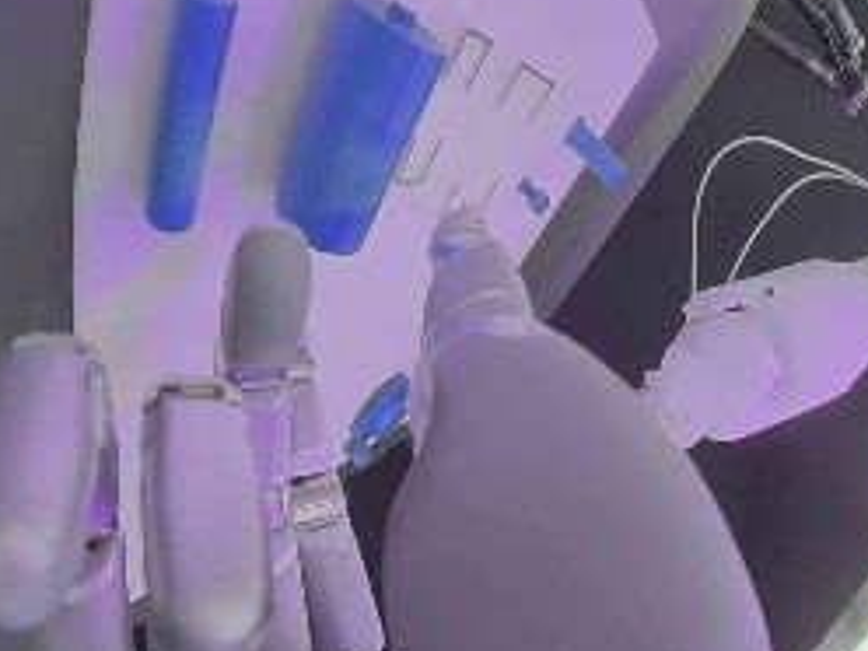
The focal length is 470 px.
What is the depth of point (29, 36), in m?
0.07
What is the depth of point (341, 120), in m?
0.12
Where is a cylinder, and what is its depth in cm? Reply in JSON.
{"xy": [376, 68], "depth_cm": 10.9}
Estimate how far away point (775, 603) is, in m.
0.80
